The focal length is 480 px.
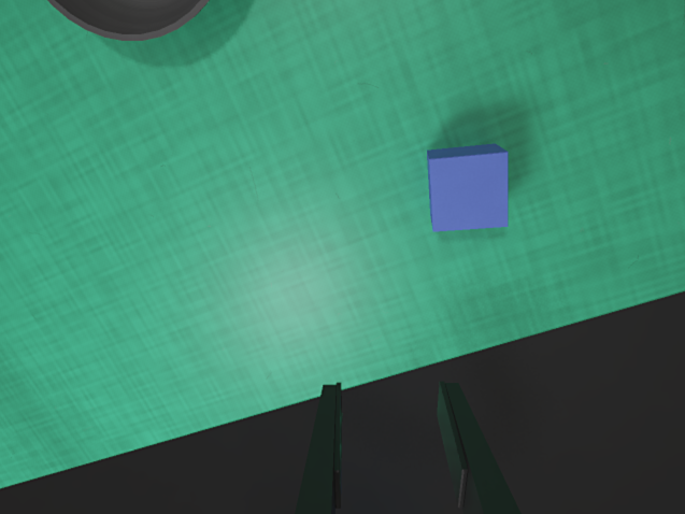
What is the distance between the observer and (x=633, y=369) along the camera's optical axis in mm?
1023

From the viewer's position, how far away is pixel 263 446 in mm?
1223

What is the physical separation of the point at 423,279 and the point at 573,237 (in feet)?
0.282

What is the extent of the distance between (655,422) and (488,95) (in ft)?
3.631

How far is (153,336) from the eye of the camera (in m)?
0.326

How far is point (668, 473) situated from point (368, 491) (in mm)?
696

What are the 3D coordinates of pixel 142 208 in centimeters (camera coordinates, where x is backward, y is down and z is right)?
(-29.6, -3.0, -12.3)

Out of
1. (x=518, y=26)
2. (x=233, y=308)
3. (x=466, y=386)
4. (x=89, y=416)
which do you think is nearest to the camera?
(x=518, y=26)

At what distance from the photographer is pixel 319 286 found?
0.975ft

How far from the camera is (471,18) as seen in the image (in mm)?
239

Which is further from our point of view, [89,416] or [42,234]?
[89,416]

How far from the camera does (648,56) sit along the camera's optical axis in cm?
23.4

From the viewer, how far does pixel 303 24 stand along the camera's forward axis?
250mm

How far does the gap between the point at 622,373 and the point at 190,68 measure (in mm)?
1084

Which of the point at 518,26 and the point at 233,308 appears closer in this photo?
the point at 518,26

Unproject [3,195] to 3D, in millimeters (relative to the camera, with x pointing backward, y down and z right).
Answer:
(-305, -39, -215)

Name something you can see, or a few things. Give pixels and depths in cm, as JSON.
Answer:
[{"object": "cube", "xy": [468, 187], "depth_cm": 23.0}]

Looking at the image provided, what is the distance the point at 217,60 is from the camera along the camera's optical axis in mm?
261
